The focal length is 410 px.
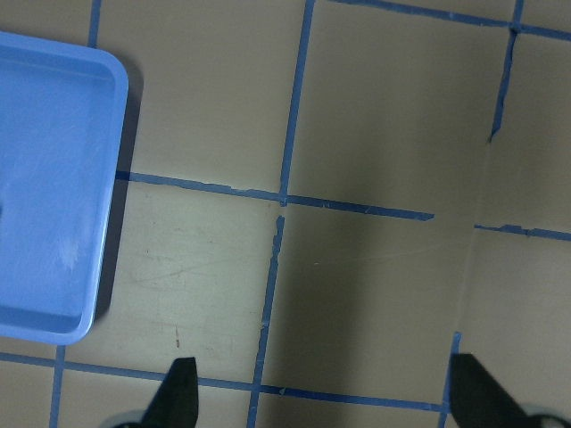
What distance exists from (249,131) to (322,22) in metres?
0.151

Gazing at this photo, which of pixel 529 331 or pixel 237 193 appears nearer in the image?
pixel 237 193

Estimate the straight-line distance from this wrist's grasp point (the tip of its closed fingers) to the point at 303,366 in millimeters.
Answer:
376

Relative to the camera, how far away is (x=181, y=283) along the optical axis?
497mm

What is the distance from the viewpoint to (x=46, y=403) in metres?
0.504

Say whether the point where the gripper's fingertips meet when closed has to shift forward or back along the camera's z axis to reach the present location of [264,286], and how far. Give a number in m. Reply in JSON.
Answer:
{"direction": "forward", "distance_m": 0.342}

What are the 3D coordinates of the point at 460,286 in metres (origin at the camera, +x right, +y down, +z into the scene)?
(0.214, 0.088, 0.513)

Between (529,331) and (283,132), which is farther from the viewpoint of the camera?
(529,331)

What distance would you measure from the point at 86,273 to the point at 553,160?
0.578m

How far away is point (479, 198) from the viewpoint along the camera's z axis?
19.84 inches

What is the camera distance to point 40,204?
47.9 centimetres

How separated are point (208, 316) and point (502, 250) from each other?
14.60 inches

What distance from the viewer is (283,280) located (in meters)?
0.502

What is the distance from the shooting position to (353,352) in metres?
0.514

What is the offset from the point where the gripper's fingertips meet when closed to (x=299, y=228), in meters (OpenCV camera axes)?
(0.001, -0.042, 0.337)

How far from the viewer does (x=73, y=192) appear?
480 millimetres

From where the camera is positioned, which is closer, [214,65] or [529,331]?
[214,65]

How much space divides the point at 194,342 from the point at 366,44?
0.411 m

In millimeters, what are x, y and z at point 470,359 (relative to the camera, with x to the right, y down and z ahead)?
(61, 48, 139)

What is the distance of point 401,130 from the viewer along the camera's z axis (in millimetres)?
492

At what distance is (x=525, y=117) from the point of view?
19.60 inches

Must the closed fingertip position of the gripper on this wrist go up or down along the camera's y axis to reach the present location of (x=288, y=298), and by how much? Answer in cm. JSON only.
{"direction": "down", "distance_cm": 4.3}

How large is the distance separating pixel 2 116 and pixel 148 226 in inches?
8.08

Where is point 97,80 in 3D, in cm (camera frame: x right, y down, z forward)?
(-21.5, -15.3, 46.8)

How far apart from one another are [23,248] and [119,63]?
0.242m
